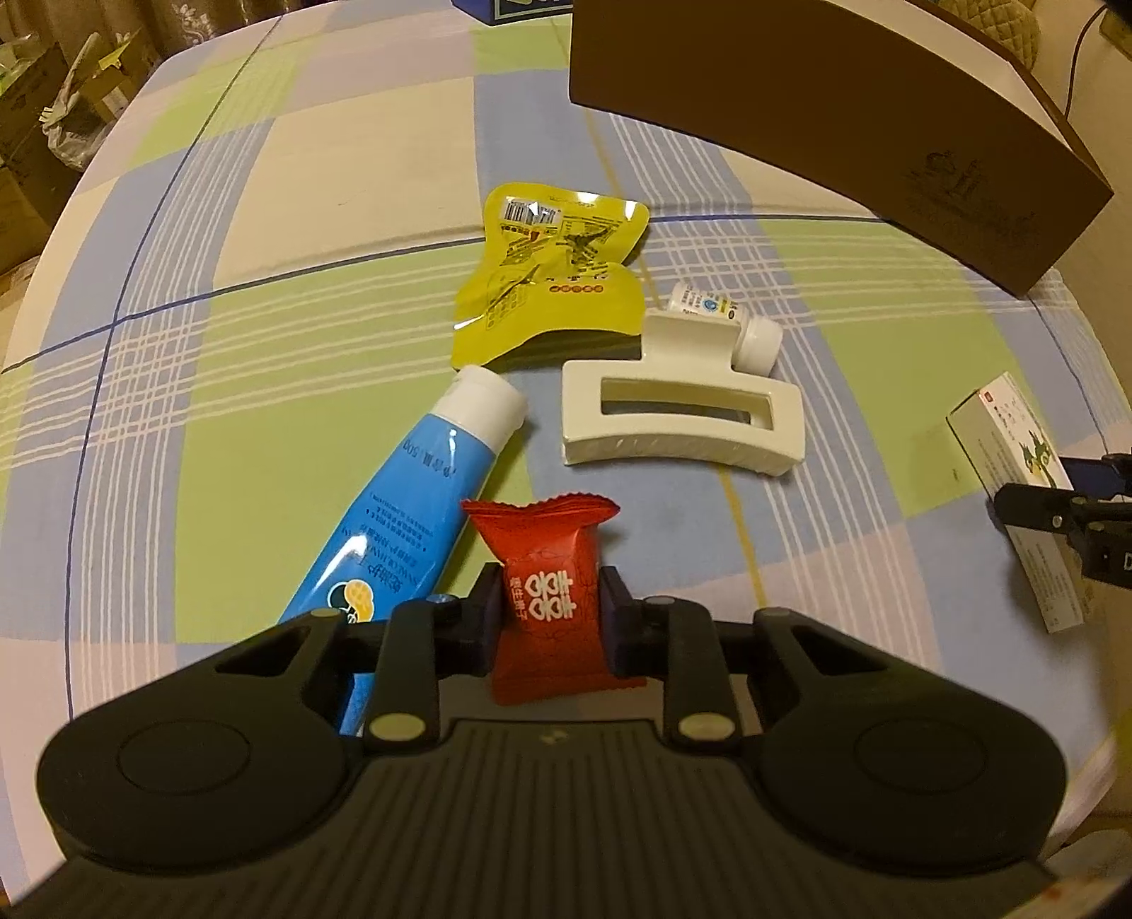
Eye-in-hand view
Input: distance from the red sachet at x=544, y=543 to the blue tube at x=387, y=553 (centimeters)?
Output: 5.3
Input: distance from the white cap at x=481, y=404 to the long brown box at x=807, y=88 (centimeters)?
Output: 24.7
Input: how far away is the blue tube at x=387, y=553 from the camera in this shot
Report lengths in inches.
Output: 6.3
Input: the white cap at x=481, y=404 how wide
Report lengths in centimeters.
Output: 2.7
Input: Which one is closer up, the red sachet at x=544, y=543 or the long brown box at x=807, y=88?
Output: red sachet
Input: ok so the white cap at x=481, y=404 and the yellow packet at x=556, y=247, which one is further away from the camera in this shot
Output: yellow packet
